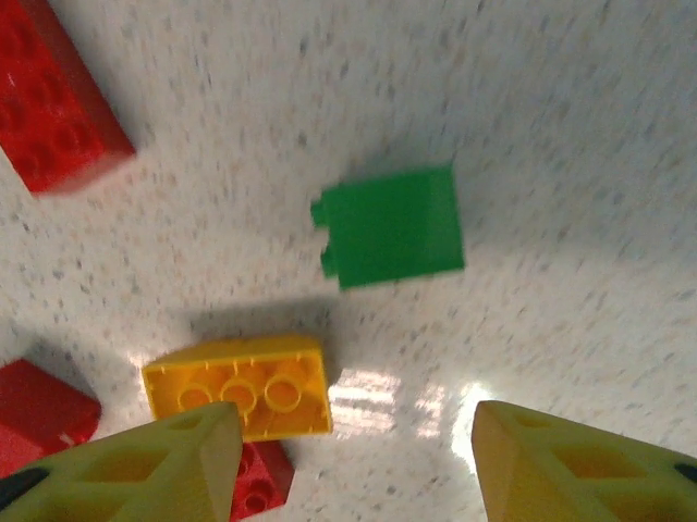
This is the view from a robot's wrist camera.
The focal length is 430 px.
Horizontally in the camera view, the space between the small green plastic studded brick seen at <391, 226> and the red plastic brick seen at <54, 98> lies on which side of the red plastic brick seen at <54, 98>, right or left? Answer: Right.
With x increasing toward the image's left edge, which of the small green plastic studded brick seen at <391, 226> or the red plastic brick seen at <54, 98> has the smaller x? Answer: The small green plastic studded brick.
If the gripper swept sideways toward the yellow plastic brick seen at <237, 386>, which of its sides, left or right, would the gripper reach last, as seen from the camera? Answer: Left.
